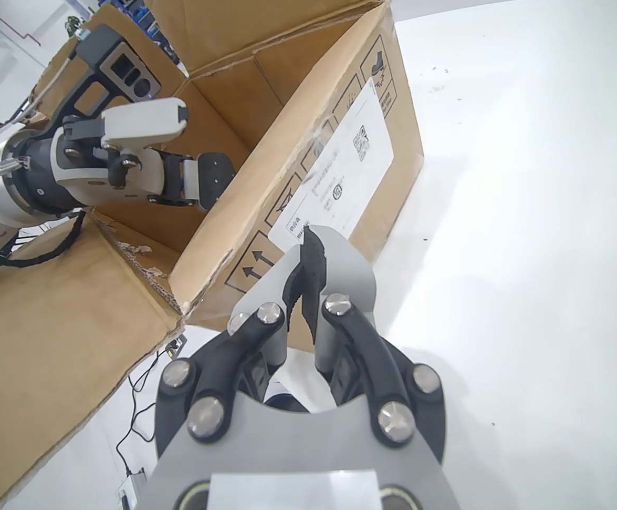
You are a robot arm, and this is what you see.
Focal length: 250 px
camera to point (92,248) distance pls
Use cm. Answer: 18.6 cm
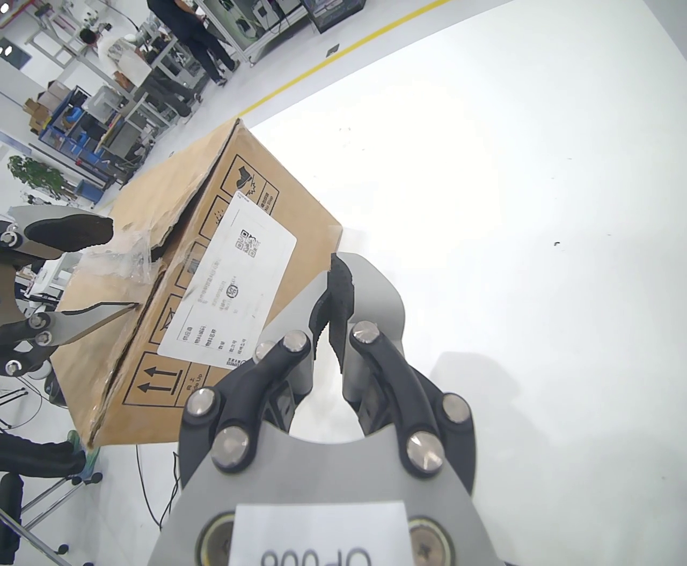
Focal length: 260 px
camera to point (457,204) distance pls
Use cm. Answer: 24.5 cm
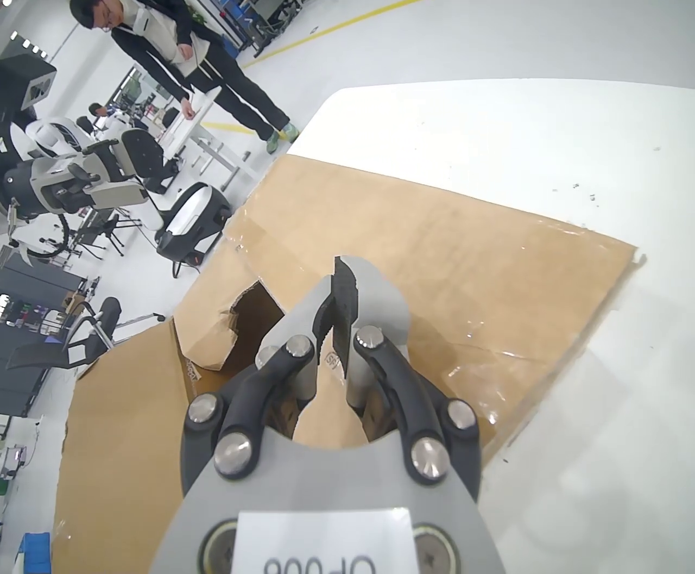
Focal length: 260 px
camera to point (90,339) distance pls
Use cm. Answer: 161.9 cm
